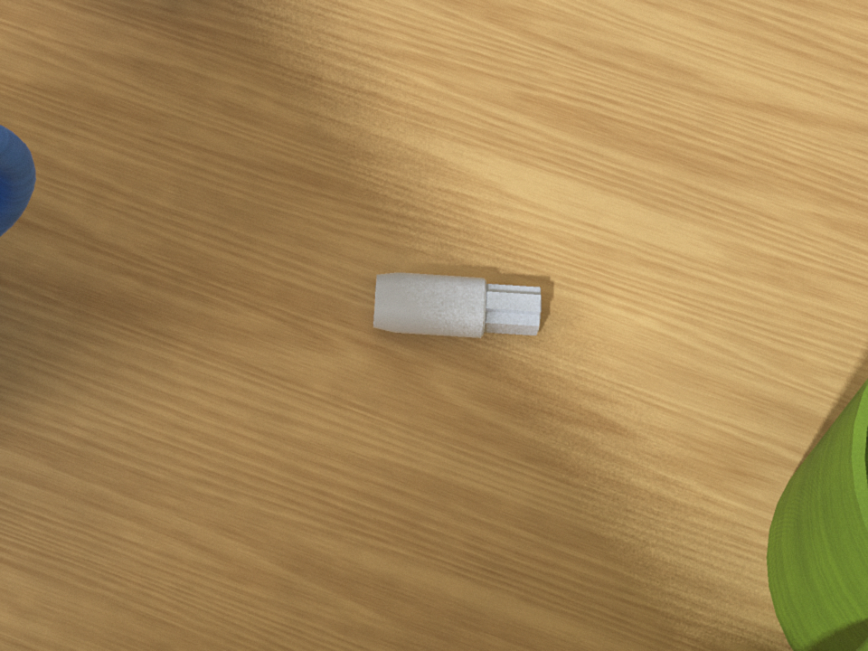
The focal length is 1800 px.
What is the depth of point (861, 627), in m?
0.420
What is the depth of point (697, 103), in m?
0.529
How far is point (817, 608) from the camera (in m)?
0.438
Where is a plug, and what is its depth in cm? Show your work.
Position in the image: (454, 306)
Endpoints: (375, 301), (540, 311)
Size in pixels = √((540 - 375)² + (311 - 301)²) = 165 px
True size ≈ 4.5 cm
Depth = focal length × true size / size in pixels = 1800 × 4.5 / 165 = 49.1 cm
